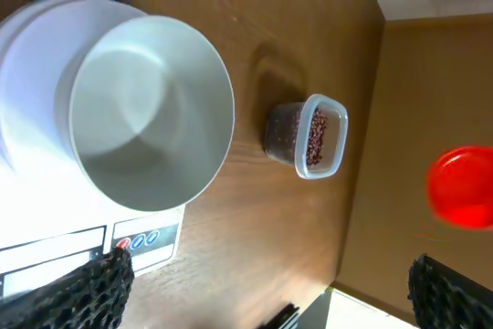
In the tool frame, the bowl at x=152, y=106 is offset from the fingertips by 9.2 cm left, 1.4 cm up and 14.7 cm forward.
The red plastic scoop at x=475, y=179 sits 17.7 cm from the gripper's fingertips.
